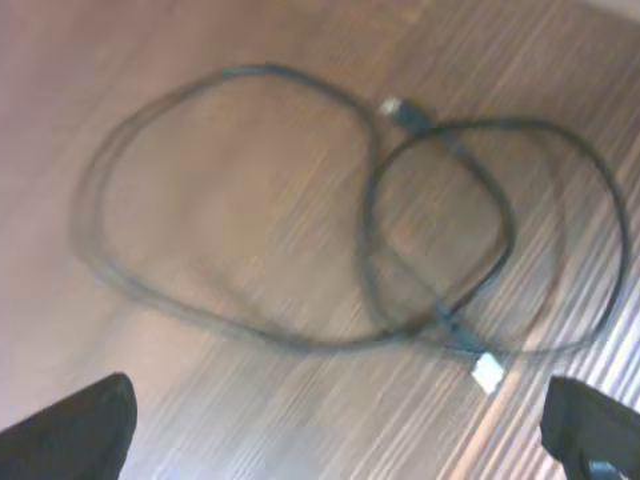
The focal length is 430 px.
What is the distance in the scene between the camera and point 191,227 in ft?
0.753

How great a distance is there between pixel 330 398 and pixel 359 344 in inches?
1.07

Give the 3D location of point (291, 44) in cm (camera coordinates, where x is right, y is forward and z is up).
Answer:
(-1.6, 24.1, 10.9)

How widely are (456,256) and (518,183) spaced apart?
1.79 inches

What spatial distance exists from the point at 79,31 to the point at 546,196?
0.946 ft

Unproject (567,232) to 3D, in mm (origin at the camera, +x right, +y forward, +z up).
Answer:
(113, 189, 3)

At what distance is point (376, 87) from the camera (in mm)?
224

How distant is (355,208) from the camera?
8.37 inches

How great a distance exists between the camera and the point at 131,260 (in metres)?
0.233

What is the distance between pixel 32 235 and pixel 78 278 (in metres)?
0.041

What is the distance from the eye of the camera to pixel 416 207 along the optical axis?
206mm

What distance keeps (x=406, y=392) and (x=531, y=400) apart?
2.09 inches

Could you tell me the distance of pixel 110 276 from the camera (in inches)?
9.19

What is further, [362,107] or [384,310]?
[362,107]

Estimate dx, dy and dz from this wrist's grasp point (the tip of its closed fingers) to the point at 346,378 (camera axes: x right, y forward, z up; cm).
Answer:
(0.6, 10.2, -2.8)

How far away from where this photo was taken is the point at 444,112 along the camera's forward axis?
0.699 feet

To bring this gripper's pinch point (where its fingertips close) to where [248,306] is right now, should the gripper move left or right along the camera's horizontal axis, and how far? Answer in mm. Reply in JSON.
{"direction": "left", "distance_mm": 40}

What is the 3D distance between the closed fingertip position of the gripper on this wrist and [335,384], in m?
0.107

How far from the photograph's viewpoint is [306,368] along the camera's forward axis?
7.93 inches

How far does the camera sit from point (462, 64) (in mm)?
217

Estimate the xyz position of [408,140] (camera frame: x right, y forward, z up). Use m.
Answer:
(0.045, 0.214, 0.050)

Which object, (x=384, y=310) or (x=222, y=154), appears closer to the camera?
(x=384, y=310)

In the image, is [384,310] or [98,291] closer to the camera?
[384,310]

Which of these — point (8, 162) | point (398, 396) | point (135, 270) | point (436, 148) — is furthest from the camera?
point (8, 162)

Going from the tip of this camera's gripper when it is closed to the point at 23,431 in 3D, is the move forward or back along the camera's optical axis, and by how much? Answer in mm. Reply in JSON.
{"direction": "back", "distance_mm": 26}

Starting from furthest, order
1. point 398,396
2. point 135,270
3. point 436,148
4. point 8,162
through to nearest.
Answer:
1. point 8,162
2. point 135,270
3. point 436,148
4. point 398,396

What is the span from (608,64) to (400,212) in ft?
0.412
